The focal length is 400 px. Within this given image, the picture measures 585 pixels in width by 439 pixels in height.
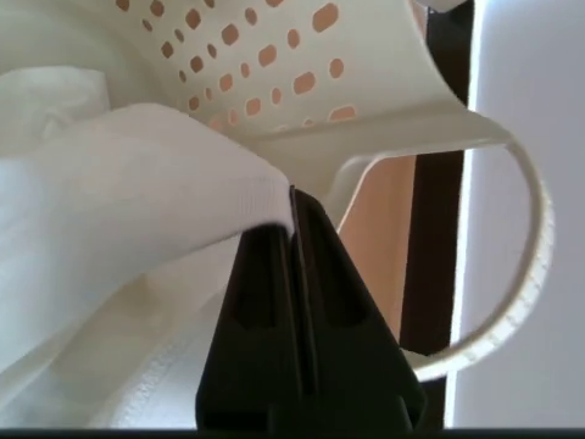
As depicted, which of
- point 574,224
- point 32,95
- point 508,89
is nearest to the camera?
point 32,95

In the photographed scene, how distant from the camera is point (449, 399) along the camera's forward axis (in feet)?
2.044

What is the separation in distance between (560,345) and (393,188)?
1.044 ft

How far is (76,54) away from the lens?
39.2 centimetres

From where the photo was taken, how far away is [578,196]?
0.540m

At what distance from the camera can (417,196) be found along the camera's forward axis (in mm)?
723

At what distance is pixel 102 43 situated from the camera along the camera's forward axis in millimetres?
398

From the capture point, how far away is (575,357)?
0.507m

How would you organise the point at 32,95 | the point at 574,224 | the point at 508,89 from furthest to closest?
the point at 508,89 → the point at 574,224 → the point at 32,95

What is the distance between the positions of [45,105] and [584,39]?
2.221ft

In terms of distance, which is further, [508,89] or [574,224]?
[508,89]

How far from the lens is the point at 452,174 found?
705 mm

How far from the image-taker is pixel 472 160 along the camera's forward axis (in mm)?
679

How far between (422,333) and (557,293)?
0.667 feet

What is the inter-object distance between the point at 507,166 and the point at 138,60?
0.538 m

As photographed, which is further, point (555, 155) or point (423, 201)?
point (423, 201)

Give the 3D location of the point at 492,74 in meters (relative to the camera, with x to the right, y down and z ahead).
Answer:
(0.322, -0.234, 0.676)

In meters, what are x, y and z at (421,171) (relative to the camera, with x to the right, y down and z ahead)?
(0.225, -0.085, 0.732)

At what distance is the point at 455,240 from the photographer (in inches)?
26.53

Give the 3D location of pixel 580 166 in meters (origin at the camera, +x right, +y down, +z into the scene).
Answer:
(0.367, -0.068, 0.546)

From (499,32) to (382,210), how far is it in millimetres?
344

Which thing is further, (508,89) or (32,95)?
(508,89)

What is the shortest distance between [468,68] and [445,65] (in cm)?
5.0
